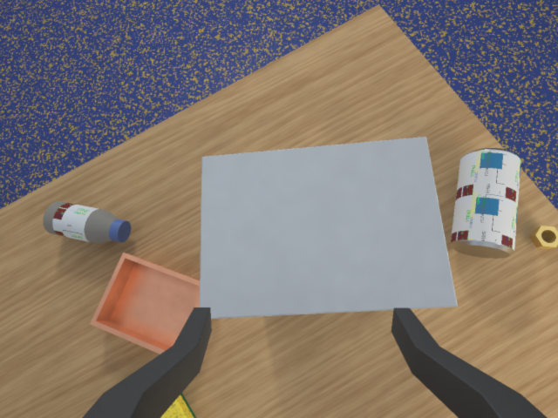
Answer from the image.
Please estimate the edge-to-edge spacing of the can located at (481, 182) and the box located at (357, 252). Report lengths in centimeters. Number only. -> 8.9
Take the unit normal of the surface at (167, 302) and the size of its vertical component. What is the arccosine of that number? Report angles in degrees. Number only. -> 0
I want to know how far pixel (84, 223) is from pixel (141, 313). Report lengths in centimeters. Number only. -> 14.2
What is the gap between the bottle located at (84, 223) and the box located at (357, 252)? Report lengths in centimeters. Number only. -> 18.2
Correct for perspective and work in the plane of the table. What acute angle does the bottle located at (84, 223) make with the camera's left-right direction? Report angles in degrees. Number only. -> 12
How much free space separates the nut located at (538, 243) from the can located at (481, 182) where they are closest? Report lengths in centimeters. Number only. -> 3.8
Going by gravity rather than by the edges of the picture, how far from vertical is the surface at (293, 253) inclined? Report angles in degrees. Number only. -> 90
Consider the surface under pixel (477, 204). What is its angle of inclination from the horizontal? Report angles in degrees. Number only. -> 35
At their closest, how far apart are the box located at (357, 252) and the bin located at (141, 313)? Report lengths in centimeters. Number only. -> 6.2
